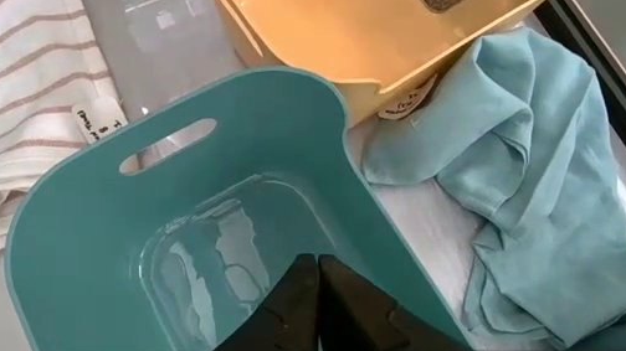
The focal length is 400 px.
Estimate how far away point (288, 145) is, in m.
0.278
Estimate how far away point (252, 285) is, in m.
0.297
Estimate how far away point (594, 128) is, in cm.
30.8
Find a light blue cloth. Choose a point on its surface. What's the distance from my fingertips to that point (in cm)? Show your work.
Where the fingertips would meet: pixel (320, 269), depth ≈ 10.9 cm
Light blue cloth: pixel (507, 134), depth ≈ 29.3 cm
Forward = object depth - fingertip depth = 29.3 - 10.9 = 18.4 cm
Right of the fingertips ≈ 15.5 cm
Down from the fingertips ≈ -6.7 cm
Distance = sqrt(forward^2 + right^2 + down^2) = sqrt(18.4^2 + 15.5^2 + (-6.7)^2) = 25.0 cm
